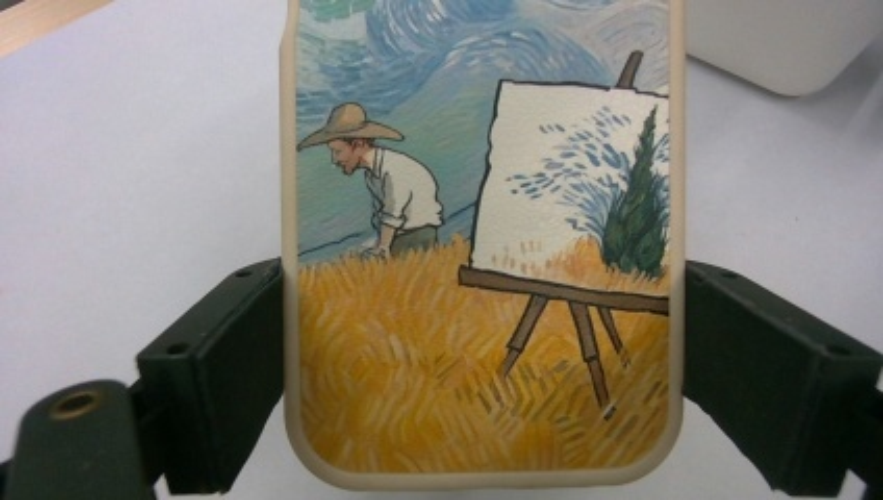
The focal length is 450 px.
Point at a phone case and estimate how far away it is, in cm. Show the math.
Position in the image: (482, 115)
Edges: (284, 244), (682, 244)
Size in pixels = 682 − 284 = 398 px
Physical size ≈ 7.3 cm
Depth = focal length × physical size ÷ size in pixels = 450 × 7.3 ÷ 398 = 8.3 cm
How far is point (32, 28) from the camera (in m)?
0.315
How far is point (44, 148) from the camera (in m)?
0.237
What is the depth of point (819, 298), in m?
0.186
